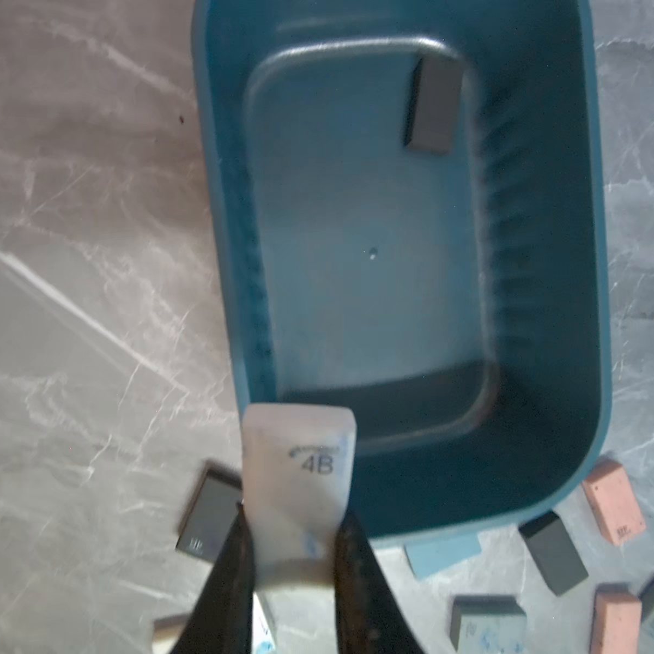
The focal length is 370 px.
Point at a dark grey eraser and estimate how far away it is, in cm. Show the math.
Location: (546, 537)
Opposite edges: (535, 563), (573, 544)
Size in pixels = √((573 − 535)² + (563 − 544)²) = 42 px
Real size ≈ 2.7 cm
Depth = focal length × real size ÷ size in pixels = 370 × 2.7 ÷ 42 = 23.8 cm
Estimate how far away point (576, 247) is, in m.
0.160
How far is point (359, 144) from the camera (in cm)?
20.6
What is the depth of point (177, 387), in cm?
21.2
